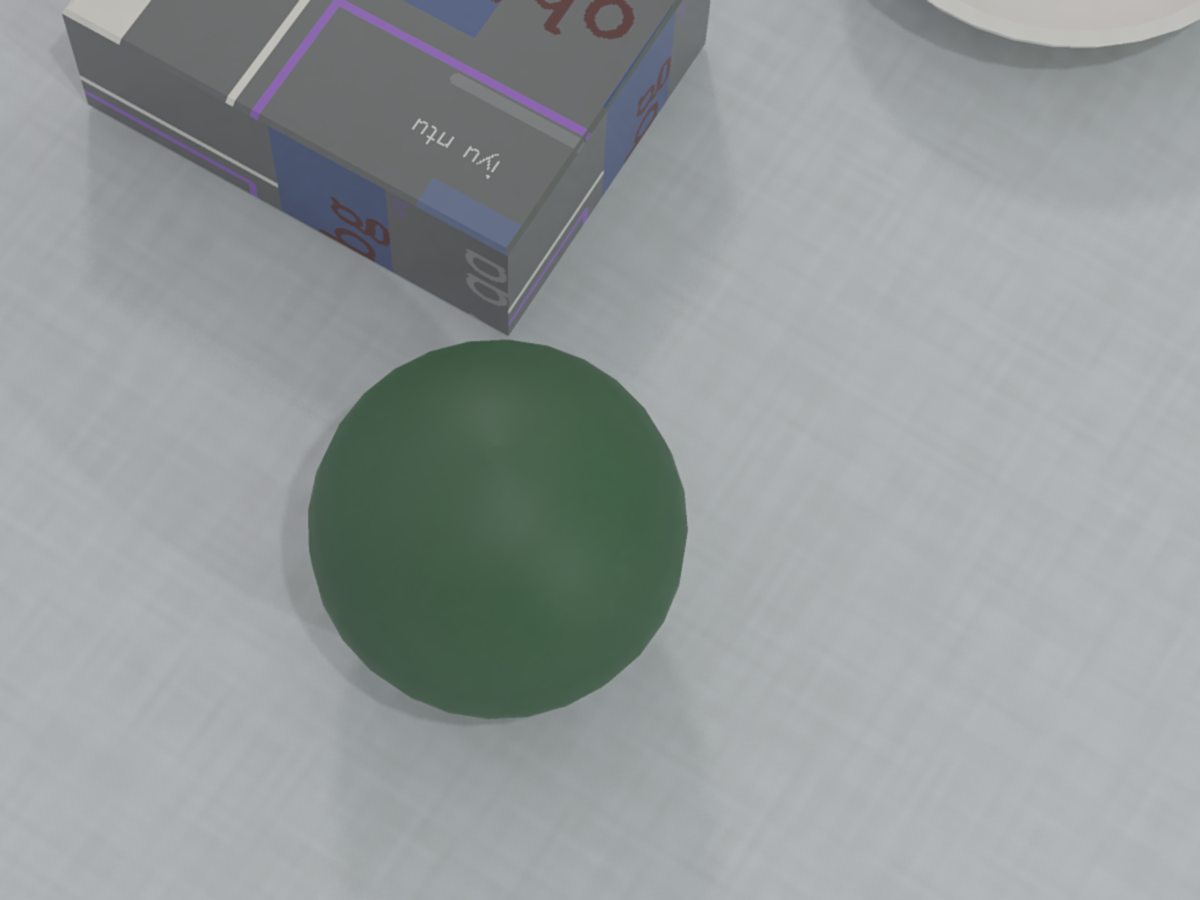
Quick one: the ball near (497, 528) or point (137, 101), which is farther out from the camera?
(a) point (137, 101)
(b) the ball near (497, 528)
a

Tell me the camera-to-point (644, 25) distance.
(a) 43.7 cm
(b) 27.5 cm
a

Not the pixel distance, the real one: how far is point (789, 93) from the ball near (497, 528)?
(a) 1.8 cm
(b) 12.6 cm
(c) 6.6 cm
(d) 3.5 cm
b

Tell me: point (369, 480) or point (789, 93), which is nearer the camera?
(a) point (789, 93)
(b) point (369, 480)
b

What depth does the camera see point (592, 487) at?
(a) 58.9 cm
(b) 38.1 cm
b

